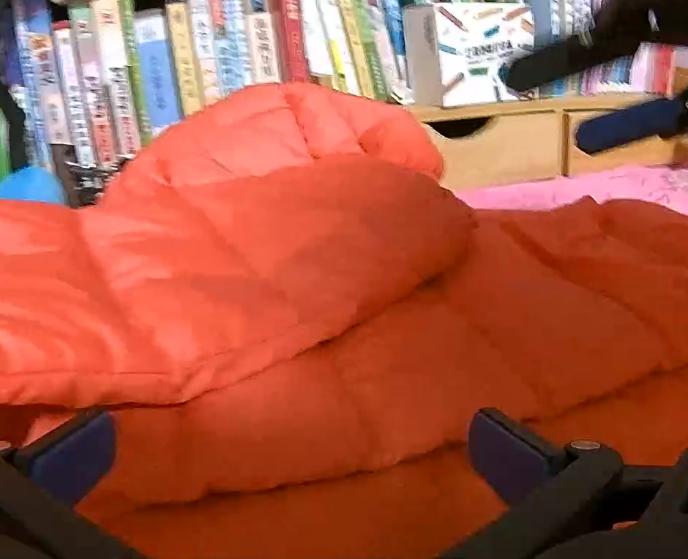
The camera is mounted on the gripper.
The surface at (298, 84) lies at a distance from the surface at (197, 534) of about 0.342m.
The distance between the lens and the surface at (298, 84) is 0.401m.
The surface at (216, 117) lies at roughly 0.389m from the camera.
The segment joining the surface at (220, 72) and the surface at (462, 274) has a length of 0.281m.
Measured from the camera, the farther of the surface at (462, 274) and the surface at (292, 432) is the surface at (462, 274).
